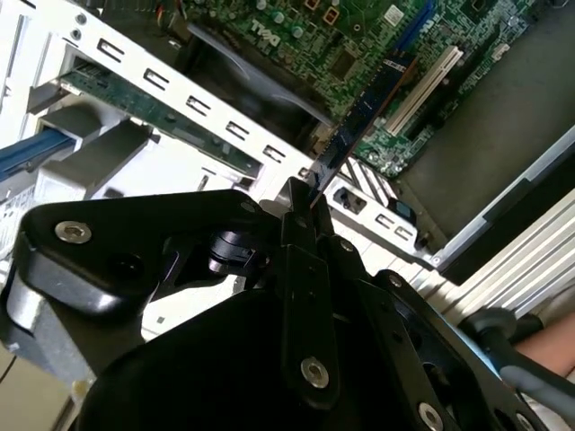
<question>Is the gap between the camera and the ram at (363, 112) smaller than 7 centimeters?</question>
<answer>no</answer>
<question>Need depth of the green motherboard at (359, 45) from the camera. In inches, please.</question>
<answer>about 11.8 inches</answer>
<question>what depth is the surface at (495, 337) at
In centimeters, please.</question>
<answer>about 46.8 centimeters</answer>
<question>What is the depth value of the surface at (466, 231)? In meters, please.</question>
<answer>about 0.216 meters</answer>
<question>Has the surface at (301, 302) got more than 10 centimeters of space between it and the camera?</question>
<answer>no</answer>
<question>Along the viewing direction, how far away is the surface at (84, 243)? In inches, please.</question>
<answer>about 2.7 inches</answer>
